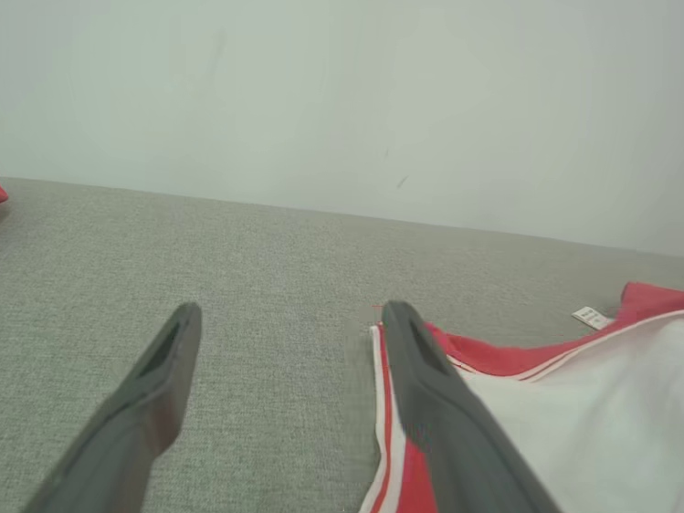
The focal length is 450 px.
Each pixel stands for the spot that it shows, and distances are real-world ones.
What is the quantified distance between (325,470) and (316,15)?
53.8 cm

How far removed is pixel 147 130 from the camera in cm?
57.1

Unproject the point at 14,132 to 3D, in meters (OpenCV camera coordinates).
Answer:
(-0.420, -0.162, 0.532)

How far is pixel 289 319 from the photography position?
0.917 ft

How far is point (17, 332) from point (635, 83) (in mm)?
810

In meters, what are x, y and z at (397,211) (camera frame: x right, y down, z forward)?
(0.083, -0.066, 0.697)

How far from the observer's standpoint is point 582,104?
0.689 m

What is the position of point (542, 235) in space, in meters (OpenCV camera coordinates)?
(0.326, -0.031, 0.769)

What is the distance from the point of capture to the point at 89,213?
36.2 centimetres

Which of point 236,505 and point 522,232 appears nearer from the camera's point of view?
point 236,505

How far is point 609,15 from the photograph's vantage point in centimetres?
64.3

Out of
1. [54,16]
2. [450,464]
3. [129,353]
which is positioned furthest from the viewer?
[54,16]

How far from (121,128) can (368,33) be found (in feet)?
1.106

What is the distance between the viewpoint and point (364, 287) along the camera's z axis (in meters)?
0.332

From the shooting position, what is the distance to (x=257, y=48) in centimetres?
56.4

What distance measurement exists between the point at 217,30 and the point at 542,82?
44.1cm

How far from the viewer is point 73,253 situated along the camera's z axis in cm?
29.5

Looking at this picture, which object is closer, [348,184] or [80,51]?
[80,51]

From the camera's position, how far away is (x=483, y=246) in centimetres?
46.8

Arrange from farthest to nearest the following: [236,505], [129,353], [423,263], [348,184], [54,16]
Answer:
1. [348,184]
2. [54,16]
3. [423,263]
4. [129,353]
5. [236,505]

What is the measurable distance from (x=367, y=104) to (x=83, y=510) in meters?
0.620

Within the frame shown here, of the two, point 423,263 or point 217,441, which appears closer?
point 217,441

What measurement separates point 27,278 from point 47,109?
0.378 metres
